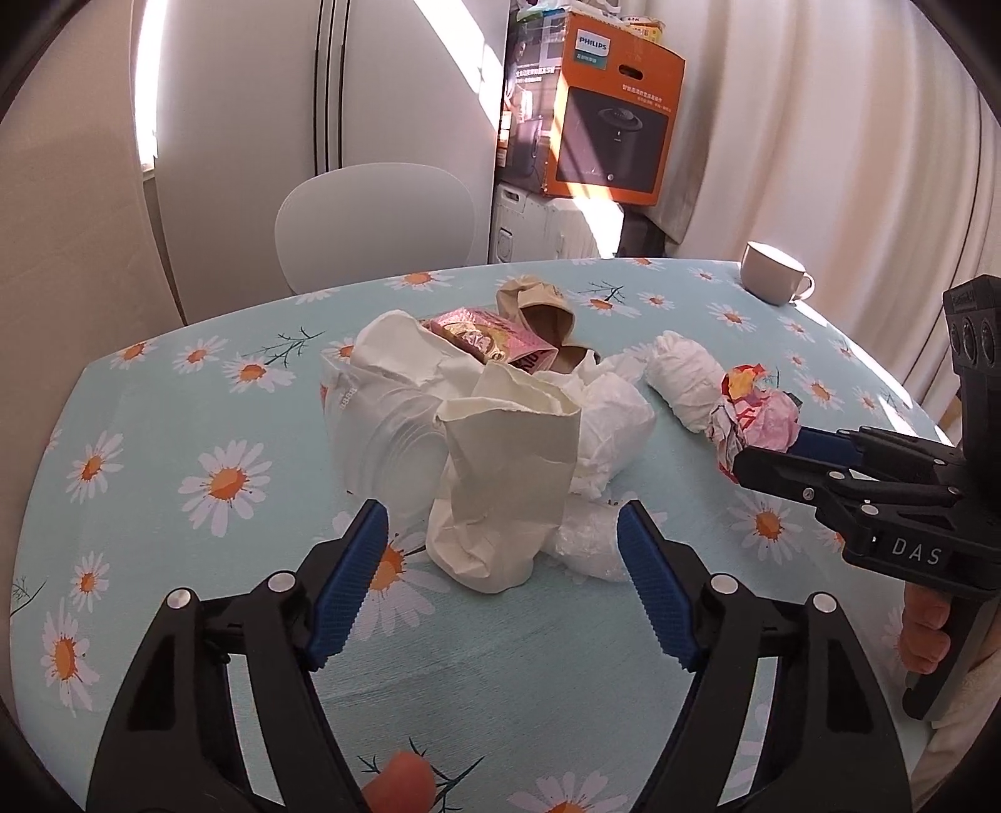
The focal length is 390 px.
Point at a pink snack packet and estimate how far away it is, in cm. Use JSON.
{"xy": [495, 341], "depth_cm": 18.8}
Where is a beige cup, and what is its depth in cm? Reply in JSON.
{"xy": [773, 272], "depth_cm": 41.4}
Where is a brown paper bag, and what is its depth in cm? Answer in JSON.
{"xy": [545, 313], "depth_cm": 22.3}
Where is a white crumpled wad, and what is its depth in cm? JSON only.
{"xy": [685, 379], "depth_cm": 21.7}
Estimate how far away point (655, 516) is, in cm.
17.9
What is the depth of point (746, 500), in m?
0.188
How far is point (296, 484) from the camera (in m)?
0.173
